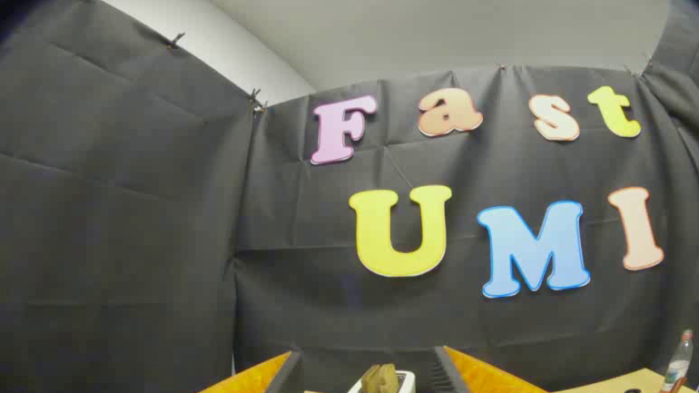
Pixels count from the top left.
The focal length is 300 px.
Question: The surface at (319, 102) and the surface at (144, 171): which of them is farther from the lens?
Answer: surface at (319, 102)

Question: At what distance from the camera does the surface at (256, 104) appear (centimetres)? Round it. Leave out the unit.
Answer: 160

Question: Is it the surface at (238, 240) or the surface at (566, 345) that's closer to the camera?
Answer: surface at (566, 345)

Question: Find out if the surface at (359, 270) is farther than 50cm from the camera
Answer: yes

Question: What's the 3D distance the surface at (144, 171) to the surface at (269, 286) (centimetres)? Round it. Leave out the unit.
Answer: 69

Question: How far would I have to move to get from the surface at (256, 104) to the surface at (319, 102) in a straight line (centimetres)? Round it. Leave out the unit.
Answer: 45

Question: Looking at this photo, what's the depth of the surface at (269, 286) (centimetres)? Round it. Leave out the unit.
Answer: 105

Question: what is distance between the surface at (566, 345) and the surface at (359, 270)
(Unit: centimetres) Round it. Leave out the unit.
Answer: 75

